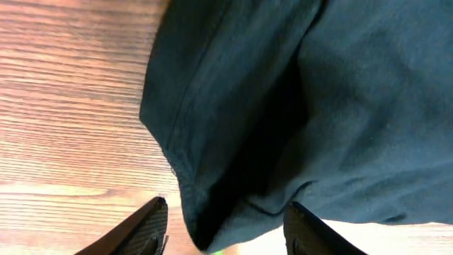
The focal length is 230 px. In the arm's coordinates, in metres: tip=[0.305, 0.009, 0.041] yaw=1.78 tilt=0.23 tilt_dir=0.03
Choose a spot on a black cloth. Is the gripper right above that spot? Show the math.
Black cloth: at (296, 110)
Going straight down, the gripper lands at: (229, 146)
Error right in the picture ≈ 0.032 m
Error up in the picture ≈ 0.022 m
Picture right, in the arm's axes = (cos(yaw), sin(yaw)) = (cos(1.78), sin(1.78)) = (-0.208, 0.978)
Picture up, in the arm's axes = (-sin(yaw), cos(yaw)) = (-0.978, -0.208)
Move = error right × picture right + error up × picture up = 0.032 × (-0.208, 0.978) + 0.022 × (-0.978, -0.208) = (-0.028, 0.027) m
New position = tip + move = (0.305, 0.009) + (-0.028, 0.027) = (0.277, 0.036) m
Distance to move = √((-0.028)² + 0.027²) = 0.039 m
Lined up (within 0.02 m)? 0.039 ≥ 0.02, so no
